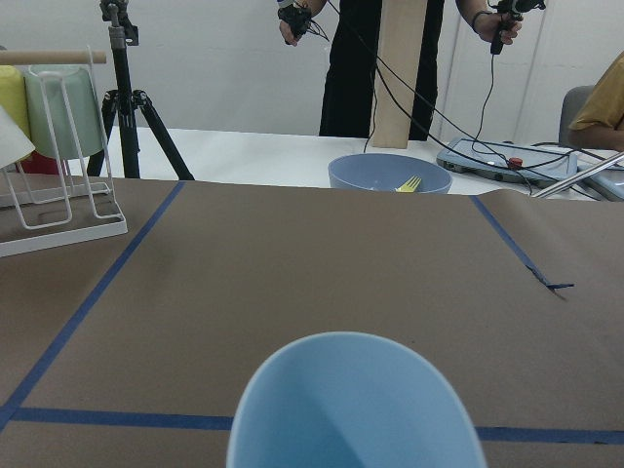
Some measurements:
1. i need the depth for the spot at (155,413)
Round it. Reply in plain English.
Along the camera's viewing axis, the spot at (155,413) is 11 in out.
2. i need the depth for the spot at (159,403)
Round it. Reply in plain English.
Along the camera's viewing axis, the spot at (159,403) is 11 in out.
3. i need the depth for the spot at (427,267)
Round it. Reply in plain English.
Along the camera's viewing axis, the spot at (427,267) is 18 in out.
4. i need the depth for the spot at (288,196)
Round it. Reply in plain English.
Along the camera's viewing axis, the spot at (288,196) is 23 in out.
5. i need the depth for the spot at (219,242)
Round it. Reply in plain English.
Along the camera's viewing axis, the spot at (219,242) is 18 in out.
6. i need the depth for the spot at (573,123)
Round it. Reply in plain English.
Along the camera's viewing axis, the spot at (573,123) is 57 in out.
